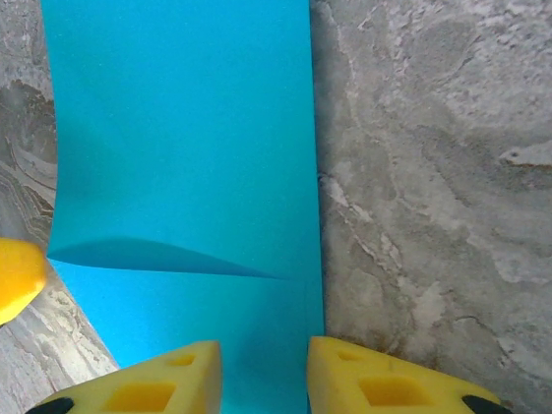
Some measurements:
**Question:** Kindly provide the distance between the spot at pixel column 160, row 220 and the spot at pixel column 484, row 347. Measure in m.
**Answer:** 0.088 m

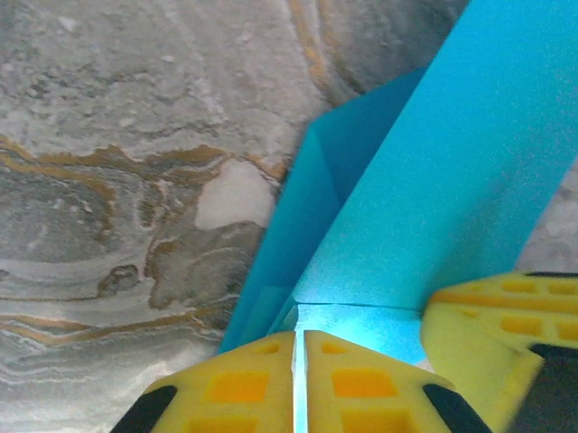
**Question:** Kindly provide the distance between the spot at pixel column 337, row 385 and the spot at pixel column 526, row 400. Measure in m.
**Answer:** 0.050 m

